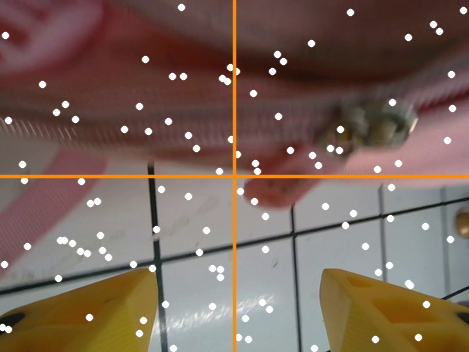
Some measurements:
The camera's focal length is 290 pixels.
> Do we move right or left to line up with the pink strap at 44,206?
Left
